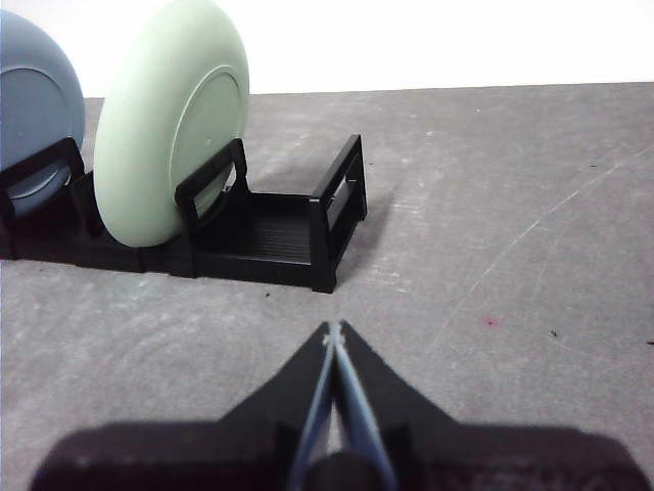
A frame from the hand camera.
(1) Report the depth value at point x=427, y=417. Give it in cm.
Solution: 8.0
(2) Guess how far point x=366, y=380 is from the lens. Give it in cm.
Solution: 9.4
(3) How much deeper does point x=387, y=103 sit in the image than point x=264, y=269? Give it in cm.
Solution: 34.3
(4) closest to cam between point x=521, y=252 and point x=572, y=75?
Solution: point x=521, y=252
(5) Report the depth value at point x=118, y=211. Give it in cm.
Solution: 30.9
